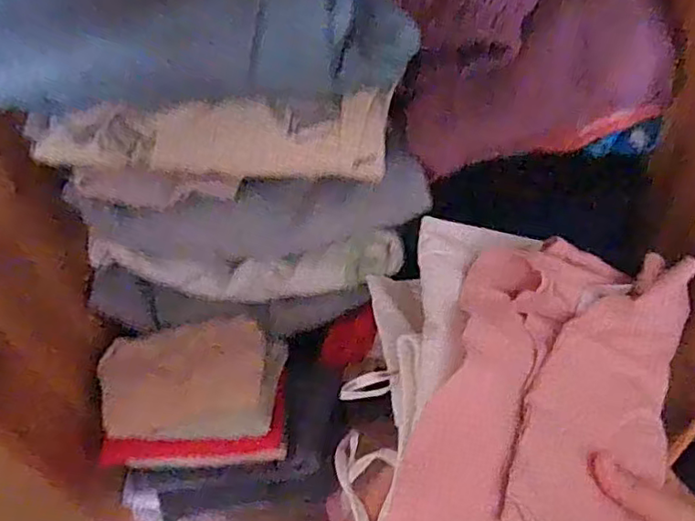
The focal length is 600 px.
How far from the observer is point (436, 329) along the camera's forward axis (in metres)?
0.340

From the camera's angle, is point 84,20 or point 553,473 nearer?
point 553,473

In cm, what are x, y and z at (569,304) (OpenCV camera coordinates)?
(14.6, 2.9, 37.9)

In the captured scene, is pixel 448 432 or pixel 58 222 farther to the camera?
pixel 58 222

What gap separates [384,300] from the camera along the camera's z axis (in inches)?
16.54

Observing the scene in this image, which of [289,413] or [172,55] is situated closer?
[172,55]

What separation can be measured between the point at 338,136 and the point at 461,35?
137 millimetres

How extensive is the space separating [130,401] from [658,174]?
0.449 meters

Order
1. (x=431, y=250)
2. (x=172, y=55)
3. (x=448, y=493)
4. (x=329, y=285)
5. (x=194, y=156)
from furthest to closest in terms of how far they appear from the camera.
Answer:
1. (x=329, y=285)
2. (x=172, y=55)
3. (x=194, y=156)
4. (x=431, y=250)
5. (x=448, y=493)

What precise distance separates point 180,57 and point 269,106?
0.096 m

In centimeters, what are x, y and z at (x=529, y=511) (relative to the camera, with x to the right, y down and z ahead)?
(10.0, 13.8, 31.3)

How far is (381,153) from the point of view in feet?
1.338

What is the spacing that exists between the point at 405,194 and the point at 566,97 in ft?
0.476

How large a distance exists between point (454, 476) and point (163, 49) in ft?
1.128

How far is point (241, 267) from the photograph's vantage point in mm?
530

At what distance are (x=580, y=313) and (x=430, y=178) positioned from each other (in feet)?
0.529

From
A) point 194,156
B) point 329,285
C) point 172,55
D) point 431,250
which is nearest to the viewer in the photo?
point 431,250

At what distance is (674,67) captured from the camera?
1.397ft

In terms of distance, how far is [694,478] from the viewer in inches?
19.05

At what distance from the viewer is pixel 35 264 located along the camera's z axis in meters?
0.466

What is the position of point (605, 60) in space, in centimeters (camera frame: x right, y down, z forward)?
(19.4, -15.0, 44.1)

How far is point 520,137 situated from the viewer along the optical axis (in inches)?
18.45

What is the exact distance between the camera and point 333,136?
40.5cm
